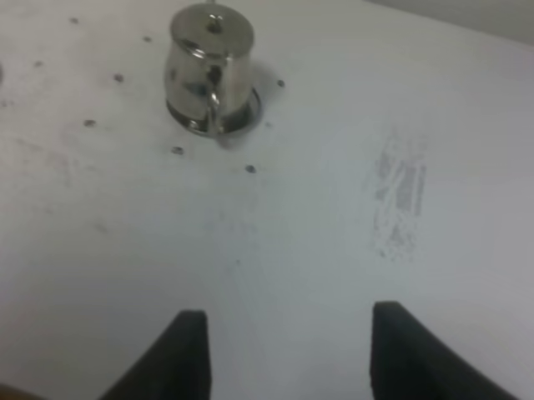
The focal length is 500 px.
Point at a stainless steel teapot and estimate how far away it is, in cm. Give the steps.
Location: (212, 96)
Edge pixels: (165, 75), (250, 66)
Span in the image = √((250 - 165)² + (75 - 66)²) = 85 px
True span ≈ 8.2 cm
Distance = focal length · true span / span in the image = 500 · 8.2 / 85 = 48.2 cm
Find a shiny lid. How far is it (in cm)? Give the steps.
Location: (212, 31)
Edge pixels: (171, 30), (253, 30)
Span in the image = 253 - 171 = 82 px
True span ≈ 7.1 cm
Distance = focal length · true span / span in the image = 500 · 7.1 / 82 = 43.3 cm
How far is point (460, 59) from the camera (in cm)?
61.7
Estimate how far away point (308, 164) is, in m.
0.483
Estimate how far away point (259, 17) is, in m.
0.630
